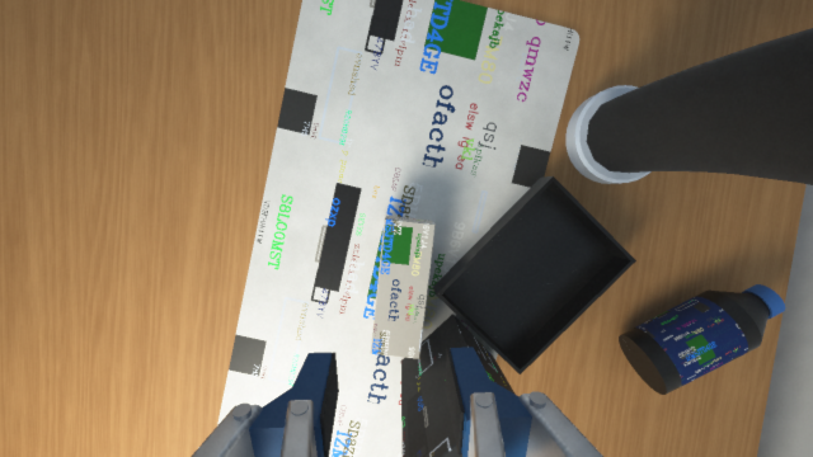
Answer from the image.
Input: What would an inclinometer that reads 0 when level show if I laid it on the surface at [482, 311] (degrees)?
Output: 0
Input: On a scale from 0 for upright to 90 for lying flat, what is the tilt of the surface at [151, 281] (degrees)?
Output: 90
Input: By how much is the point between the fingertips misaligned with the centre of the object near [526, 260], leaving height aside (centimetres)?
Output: 13.0
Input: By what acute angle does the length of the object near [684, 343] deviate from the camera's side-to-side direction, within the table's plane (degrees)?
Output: 28
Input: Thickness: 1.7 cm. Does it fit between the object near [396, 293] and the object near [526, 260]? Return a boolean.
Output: False
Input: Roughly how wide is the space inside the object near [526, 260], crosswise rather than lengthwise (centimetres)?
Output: 10.5
